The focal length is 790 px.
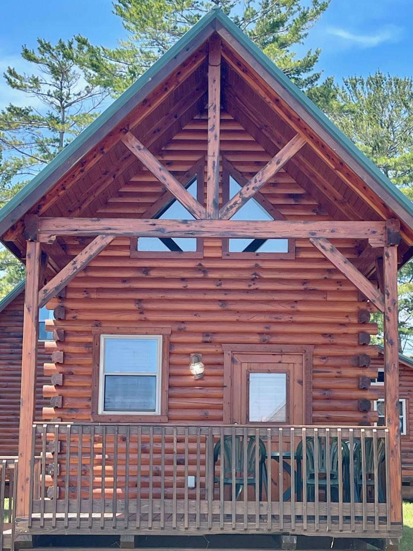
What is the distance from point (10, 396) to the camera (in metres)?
21.5

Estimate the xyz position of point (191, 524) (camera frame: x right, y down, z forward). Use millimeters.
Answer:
(-188, 3153, 9947)

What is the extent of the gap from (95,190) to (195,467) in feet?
14.9

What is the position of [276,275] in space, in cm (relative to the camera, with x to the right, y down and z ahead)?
(113, 1, 1277)

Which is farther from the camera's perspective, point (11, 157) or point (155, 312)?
point (11, 157)

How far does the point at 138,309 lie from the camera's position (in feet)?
41.5

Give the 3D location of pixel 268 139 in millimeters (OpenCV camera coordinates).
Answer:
(993, -2171, 12726)

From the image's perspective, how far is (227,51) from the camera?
10.9 metres

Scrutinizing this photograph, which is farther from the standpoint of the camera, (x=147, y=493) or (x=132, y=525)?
(x=147, y=493)

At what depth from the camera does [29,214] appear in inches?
410

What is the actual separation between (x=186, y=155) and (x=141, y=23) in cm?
1910

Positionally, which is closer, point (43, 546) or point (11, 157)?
point (43, 546)

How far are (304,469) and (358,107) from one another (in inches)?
1139

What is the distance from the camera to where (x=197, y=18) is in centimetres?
3082

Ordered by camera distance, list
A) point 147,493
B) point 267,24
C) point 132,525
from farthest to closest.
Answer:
1. point 267,24
2. point 147,493
3. point 132,525

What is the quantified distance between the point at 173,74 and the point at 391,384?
5009 mm

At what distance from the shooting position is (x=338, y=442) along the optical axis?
389 inches

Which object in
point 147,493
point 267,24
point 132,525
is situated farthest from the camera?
point 267,24

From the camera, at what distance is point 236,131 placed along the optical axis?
13.2 meters

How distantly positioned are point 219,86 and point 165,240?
2895mm

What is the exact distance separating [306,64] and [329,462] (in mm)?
23511

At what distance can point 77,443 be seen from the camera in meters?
12.4

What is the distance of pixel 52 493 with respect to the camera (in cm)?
1024
